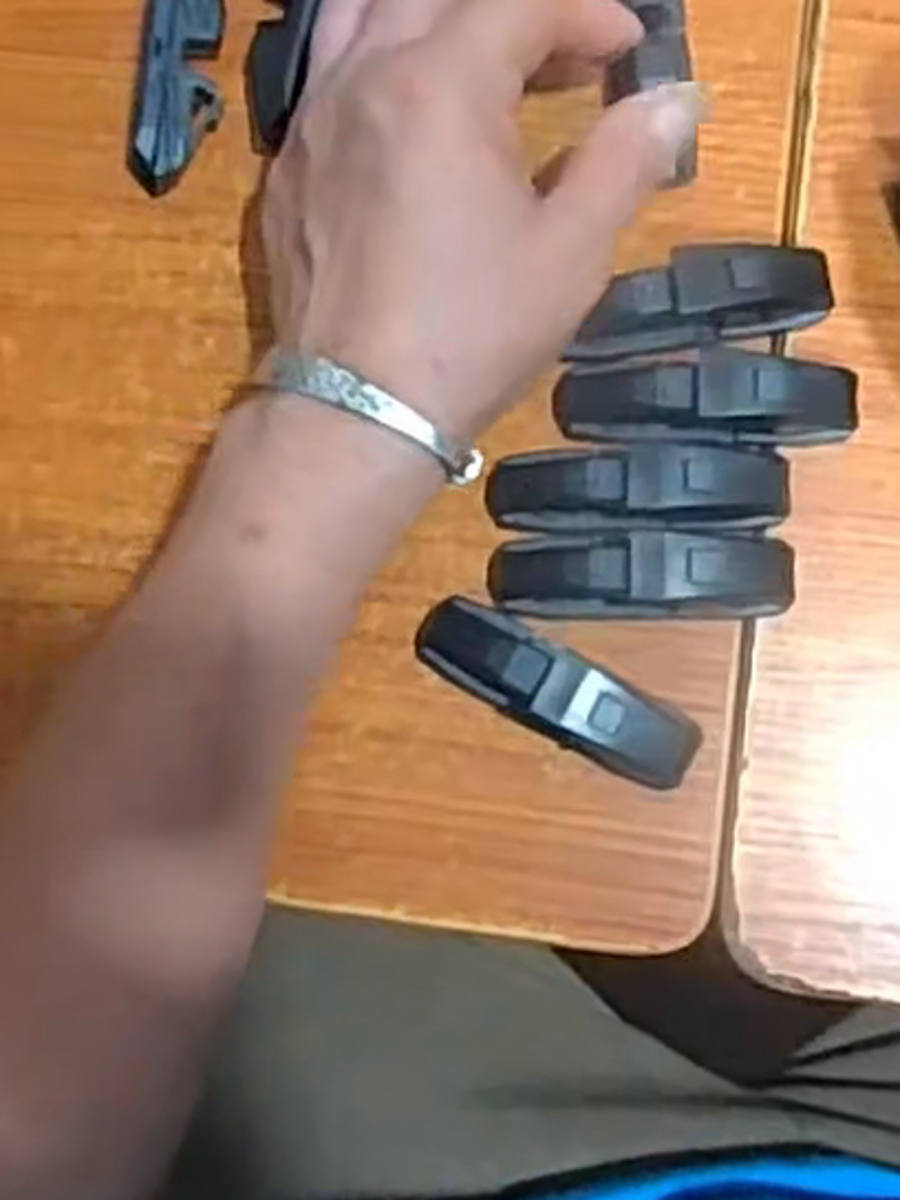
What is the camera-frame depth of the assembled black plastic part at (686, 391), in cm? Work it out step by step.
Edge pixels: (553, 395), (858, 401)
Actual span parallel to the image plane ≈ 7.9 cm
Span in the image = √((858 − 553)² + (401 − 395)²) = 305 px
Focal length ≈ 1450 px
Distance from the camera = focal length × actual span ÷ span in the image = 1450 × 7.9 ÷ 305 = 37.6 cm
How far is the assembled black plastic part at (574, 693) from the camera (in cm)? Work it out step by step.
Edge pixels: (423, 618), (690, 768)
Actual span parallel to the image plane ≈ 7.9 cm
Span in the image = √((690 − 423)² + (768 − 618)²) = 306 px
Distance from the camera = focal length × actual span ÷ span in the image = 1450 × 7.9 ÷ 306 = 37.4 cm
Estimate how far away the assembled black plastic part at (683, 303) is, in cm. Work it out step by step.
Edge pixels: (566, 349), (832, 305)
Actual span parallel to the image plane ≈ 7.1 cm
Span in the image = √((832 − 566)² + (349 − 305)²) = 270 px
Distance from the camera = focal length × actual span ÷ span in the image = 1450 × 7.1 ÷ 270 = 38.1 cm
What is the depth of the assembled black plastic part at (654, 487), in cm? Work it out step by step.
Edge pixels: (485, 489), (789, 485)
Actual span parallel to the image plane ≈ 7.9 cm
Span in the image = √((789 − 485)² + (489 − 485)²) = 304 px
Distance from the camera = focal length × actual span ÷ span in the image = 1450 × 7.9 ÷ 304 = 37.7 cm
